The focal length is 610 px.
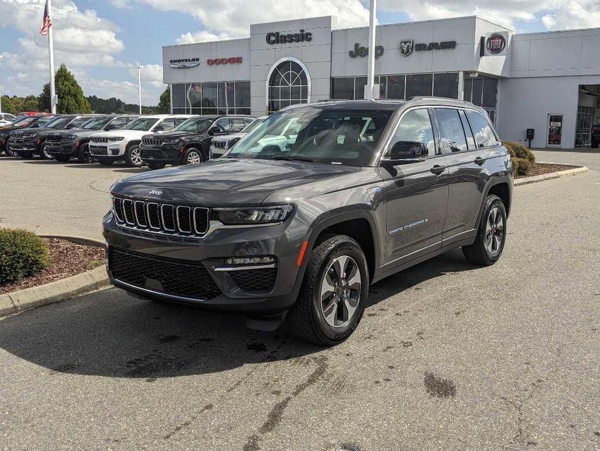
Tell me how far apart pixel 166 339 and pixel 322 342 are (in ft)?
3.98

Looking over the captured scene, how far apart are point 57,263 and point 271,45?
41.3 m

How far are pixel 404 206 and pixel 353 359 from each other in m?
1.48

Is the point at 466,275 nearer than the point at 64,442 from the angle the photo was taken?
No

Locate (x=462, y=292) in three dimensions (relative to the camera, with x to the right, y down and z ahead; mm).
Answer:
(1593, 653, 5977)

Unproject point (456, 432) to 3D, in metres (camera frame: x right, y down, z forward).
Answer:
(0.85, 1.12, 3.29)

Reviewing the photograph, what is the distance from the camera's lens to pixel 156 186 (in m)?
4.36

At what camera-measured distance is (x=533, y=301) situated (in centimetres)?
564

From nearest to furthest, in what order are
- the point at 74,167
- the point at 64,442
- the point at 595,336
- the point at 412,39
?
the point at 64,442 < the point at 595,336 < the point at 74,167 < the point at 412,39

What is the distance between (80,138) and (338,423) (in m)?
19.8

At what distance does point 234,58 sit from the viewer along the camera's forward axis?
1895 inches

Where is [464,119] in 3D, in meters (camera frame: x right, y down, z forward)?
(1.78, -1.14, 6.56)

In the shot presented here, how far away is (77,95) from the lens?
182 feet

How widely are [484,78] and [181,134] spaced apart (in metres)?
28.5

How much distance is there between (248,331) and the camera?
4.86 metres

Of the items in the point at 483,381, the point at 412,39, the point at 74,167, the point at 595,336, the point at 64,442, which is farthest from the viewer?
the point at 412,39

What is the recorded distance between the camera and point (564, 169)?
68.0 feet

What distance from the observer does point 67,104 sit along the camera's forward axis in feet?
177

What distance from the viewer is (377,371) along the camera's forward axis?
4078mm

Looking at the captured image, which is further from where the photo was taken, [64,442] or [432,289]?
[432,289]

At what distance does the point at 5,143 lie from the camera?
24.6m

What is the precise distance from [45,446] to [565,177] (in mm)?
18994

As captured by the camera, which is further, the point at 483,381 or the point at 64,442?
the point at 483,381
